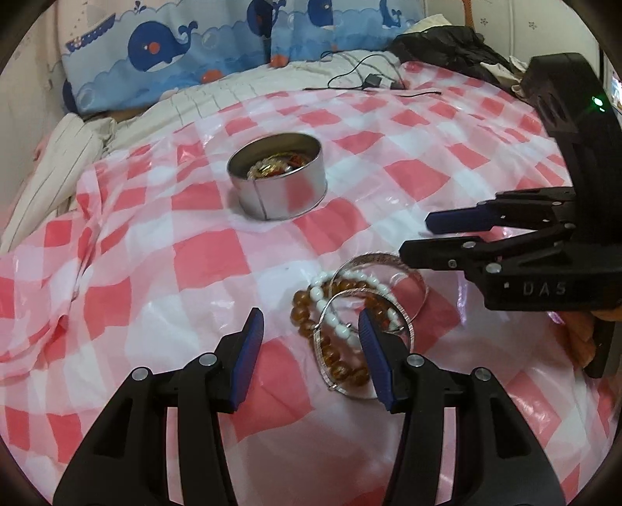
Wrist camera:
Query: Is the round silver tin near column 278, row 179 narrow enough to fit in a gripper that opens to 5.3 cm?
Result: No.
Query: Looking at this image, is the checked plastic cloth near column 155, row 272 placed to the right or the left of the round silver tin near column 278, row 179?
Result: Left.
